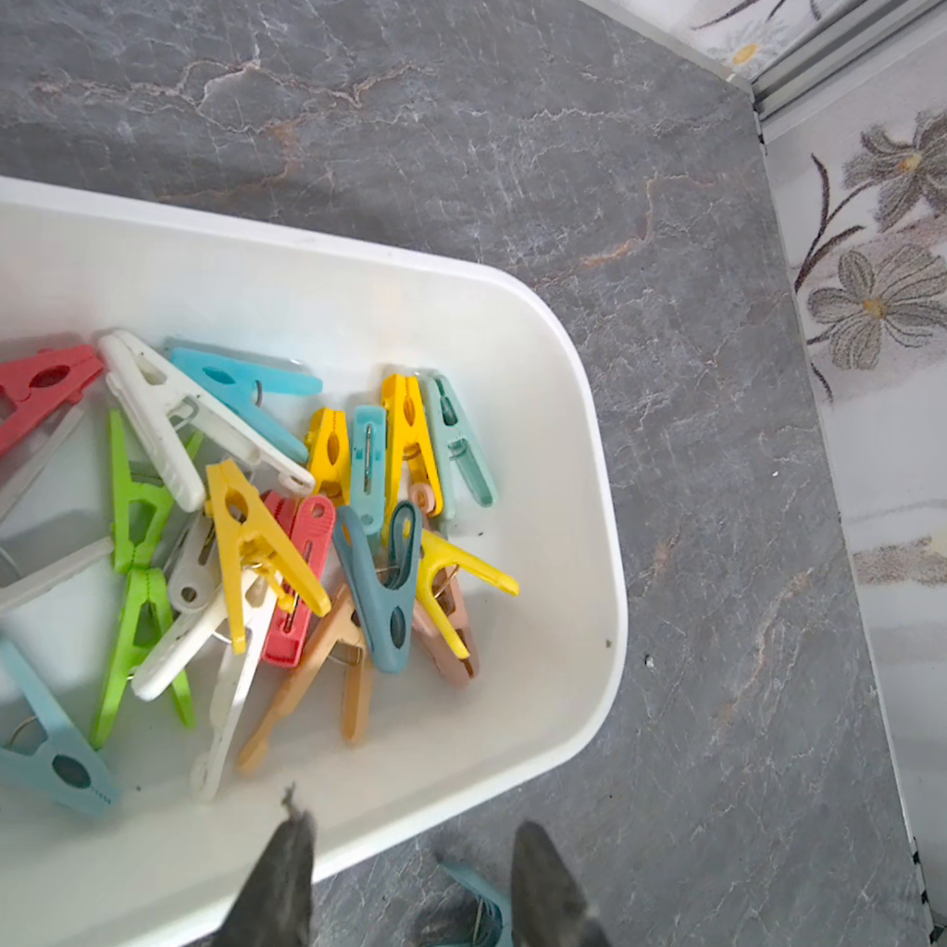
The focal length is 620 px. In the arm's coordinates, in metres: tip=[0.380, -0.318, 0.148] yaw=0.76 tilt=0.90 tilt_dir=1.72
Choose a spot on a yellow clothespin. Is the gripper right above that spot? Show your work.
Yellow clothespin: pixel (254, 543)
Spot straight below the gripper: (171, 745)
Offset right in the picture ≈ 0.011 m
Offset up in the picture ≈ 0.057 m
Picture right, in the arm's axes = (cos(yaw), sin(yaw)) = (cos(0.76), sin(0.76)) = (0.725, 0.689)
Picture up, in the arm's axes = (-sin(yaw), cos(yaw)) = (-0.689, 0.725)
Move = offset right × picture right + offset up × picture up = 0.011 × (0.725, 0.689) + 0.057 × (-0.689, 0.725) = (-0.031, 0.049) m
Goal = tip + move = (0.380, -0.318) + (-0.031, 0.049) = (0.349, -0.269) m
Length of the move = √((-0.031)² + 0.049²) = 0.058 m
Lined up (within 0.02 m)? 0.058 ≥ 0.02, so no
